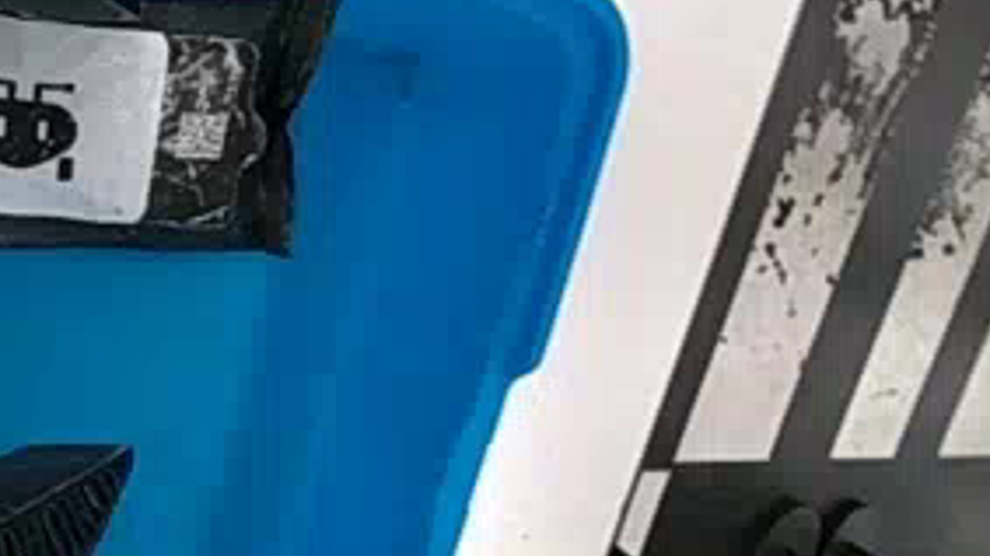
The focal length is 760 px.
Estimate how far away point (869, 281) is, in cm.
201.6
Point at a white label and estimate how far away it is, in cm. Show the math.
Position in the image: (12, 103)
Endpoints: (0, 212), (12, 20)
Apparent span = √((12 − 0)² + (212 − 20)²) = 192 px
True span ≈ 4.7 cm
Distance from the camera = focal length × true span / apparent span = 760 × 4.7 / 192 = 18.6 cm
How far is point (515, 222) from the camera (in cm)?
23.9
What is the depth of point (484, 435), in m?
0.249
